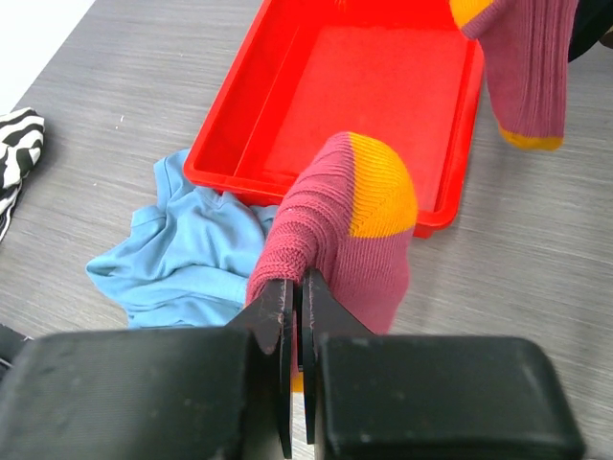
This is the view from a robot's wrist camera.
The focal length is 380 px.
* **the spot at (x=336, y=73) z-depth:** 53 centimeters
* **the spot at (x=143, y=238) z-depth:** 45 centimeters
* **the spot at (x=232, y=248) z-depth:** 39 centimeters
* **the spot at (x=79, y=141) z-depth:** 59 centimeters
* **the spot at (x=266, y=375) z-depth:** 5 centimeters
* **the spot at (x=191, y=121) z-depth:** 55 centimeters
